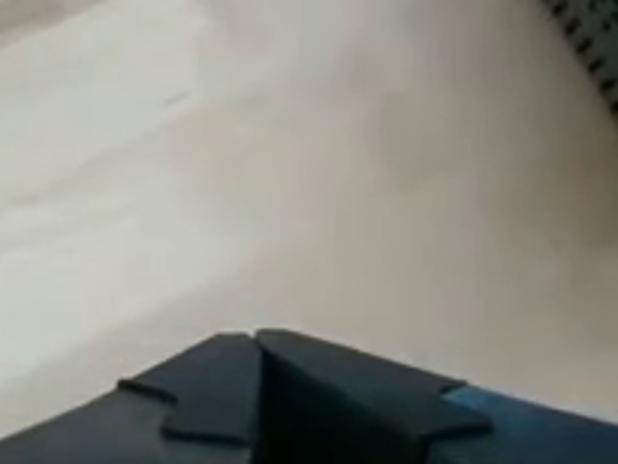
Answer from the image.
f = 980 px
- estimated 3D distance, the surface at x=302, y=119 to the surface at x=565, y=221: 3.5 inches
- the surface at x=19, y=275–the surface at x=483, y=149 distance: 6.0 inches
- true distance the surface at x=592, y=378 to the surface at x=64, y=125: 7.2 inches
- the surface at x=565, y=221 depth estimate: 12.9 inches
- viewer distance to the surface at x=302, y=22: 12.7 inches
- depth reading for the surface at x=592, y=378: 12.6 inches
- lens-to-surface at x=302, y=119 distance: 12.4 inches
